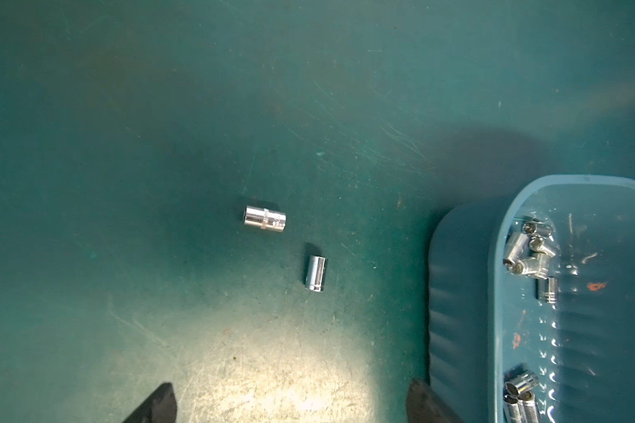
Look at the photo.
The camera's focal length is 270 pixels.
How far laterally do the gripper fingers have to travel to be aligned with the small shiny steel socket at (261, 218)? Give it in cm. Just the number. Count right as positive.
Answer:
-1.9
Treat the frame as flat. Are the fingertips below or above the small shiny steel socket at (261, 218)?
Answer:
below
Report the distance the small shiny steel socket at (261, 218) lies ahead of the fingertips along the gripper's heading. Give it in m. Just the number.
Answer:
0.085
